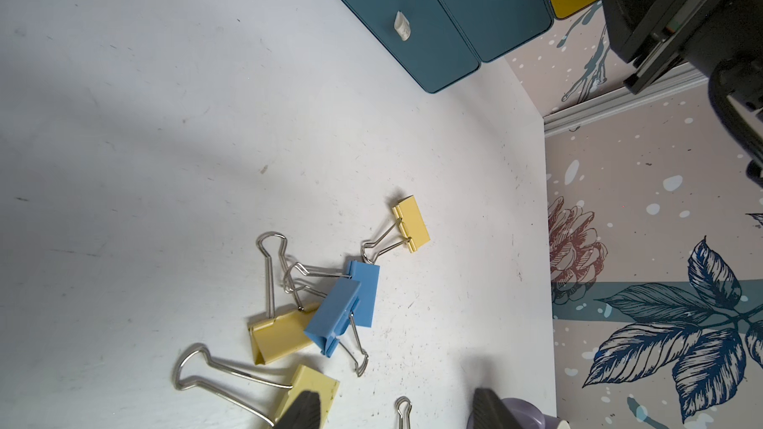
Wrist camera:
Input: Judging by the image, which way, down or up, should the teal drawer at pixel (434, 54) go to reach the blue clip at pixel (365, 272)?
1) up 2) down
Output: 2
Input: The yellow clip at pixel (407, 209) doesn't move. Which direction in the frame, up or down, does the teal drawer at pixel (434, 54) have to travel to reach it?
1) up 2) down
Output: 2
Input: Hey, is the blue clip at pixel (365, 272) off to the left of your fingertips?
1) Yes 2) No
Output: 1
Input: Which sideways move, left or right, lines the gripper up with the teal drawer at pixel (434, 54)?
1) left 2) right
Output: 2
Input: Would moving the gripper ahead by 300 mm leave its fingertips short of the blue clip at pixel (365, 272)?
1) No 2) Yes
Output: 1
